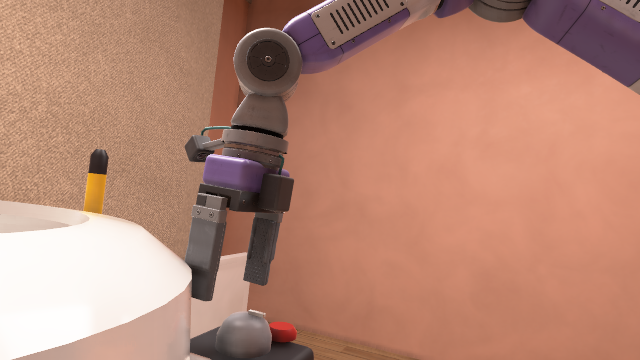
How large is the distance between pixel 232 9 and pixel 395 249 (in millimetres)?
2219

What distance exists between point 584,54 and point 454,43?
8.193ft

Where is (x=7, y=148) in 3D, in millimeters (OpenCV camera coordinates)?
(-1068, -108, 1382)

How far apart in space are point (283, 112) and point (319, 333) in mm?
2797

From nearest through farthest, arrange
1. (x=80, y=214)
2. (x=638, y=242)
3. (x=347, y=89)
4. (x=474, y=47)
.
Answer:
1. (x=80, y=214)
2. (x=638, y=242)
3. (x=474, y=47)
4. (x=347, y=89)

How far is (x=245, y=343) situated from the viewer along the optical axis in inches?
14.76

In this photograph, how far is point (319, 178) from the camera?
302.5cm

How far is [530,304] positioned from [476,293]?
30.7cm

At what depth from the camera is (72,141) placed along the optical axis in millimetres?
1594

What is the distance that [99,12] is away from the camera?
1.654 m

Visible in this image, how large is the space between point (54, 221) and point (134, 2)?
5.727 feet

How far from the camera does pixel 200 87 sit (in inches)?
88.93

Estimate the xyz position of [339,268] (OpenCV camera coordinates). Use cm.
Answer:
(14.1, 63.8, 291.6)

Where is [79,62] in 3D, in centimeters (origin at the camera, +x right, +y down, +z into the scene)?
(-94.8, -46.3, 159.3)

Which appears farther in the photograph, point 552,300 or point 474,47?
point 474,47

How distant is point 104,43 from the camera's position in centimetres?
168.7

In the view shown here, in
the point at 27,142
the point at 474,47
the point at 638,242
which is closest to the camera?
the point at 27,142

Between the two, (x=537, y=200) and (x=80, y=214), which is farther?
(x=537, y=200)

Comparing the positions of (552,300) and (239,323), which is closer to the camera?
(239,323)

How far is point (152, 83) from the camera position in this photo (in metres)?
1.941

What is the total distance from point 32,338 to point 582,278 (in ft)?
9.151

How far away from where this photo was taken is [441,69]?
2746 millimetres

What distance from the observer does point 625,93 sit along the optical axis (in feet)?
7.687
